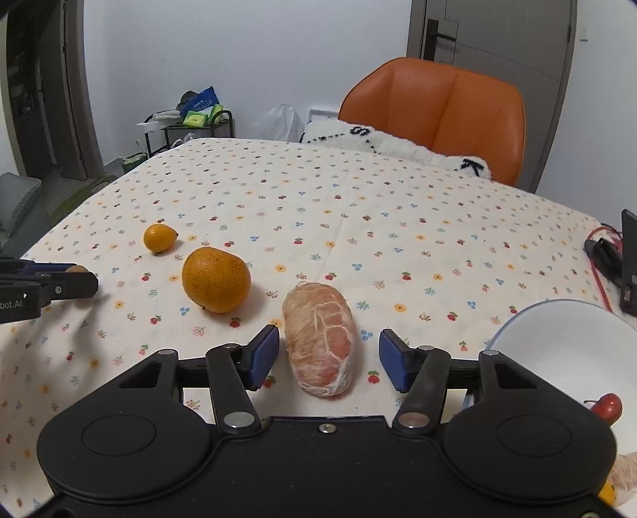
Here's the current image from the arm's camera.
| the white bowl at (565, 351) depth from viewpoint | 140 mm |
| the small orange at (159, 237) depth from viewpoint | 212 mm |
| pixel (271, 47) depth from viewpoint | 1334 mm |
